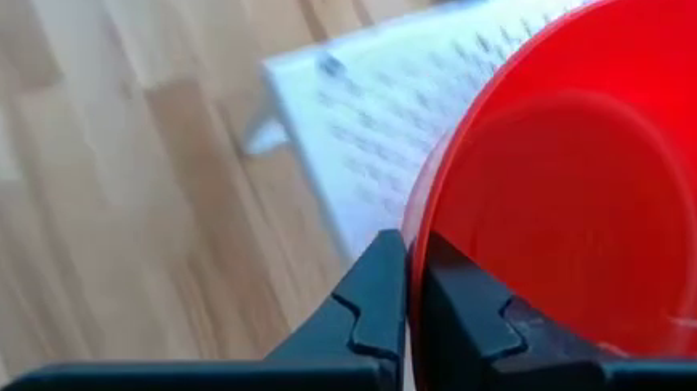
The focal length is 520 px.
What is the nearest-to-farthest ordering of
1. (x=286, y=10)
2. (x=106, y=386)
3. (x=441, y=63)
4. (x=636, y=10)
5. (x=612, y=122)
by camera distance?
(x=106, y=386) < (x=636, y=10) < (x=612, y=122) < (x=441, y=63) < (x=286, y=10)

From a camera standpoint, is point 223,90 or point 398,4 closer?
point 223,90

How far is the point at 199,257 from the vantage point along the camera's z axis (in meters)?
0.36

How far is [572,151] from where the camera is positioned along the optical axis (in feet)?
0.48

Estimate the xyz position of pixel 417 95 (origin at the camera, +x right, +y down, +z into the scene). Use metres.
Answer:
(0.035, -0.050, 0.256)

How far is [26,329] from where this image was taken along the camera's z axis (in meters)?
0.32

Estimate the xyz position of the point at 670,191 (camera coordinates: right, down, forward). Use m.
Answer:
(0.098, -0.001, 0.155)

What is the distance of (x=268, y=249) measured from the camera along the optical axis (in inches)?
14.83

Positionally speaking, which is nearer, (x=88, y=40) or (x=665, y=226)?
(x=665, y=226)

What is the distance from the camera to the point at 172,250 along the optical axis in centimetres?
35.5

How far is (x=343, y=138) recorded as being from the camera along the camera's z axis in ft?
0.79

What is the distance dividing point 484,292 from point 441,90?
0.20 m

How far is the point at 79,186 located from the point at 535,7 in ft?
1.00

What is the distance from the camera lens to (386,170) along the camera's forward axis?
24.7 cm

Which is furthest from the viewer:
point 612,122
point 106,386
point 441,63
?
point 441,63

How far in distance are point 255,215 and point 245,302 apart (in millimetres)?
61

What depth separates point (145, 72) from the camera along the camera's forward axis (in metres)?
0.36

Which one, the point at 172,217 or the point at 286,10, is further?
the point at 286,10

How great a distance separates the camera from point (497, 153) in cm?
14.0

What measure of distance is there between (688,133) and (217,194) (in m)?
0.29

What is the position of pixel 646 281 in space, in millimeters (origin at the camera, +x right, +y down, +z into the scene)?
(90, 26, 155)

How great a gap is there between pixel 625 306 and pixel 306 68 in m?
0.16

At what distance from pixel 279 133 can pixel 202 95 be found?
0.204 feet
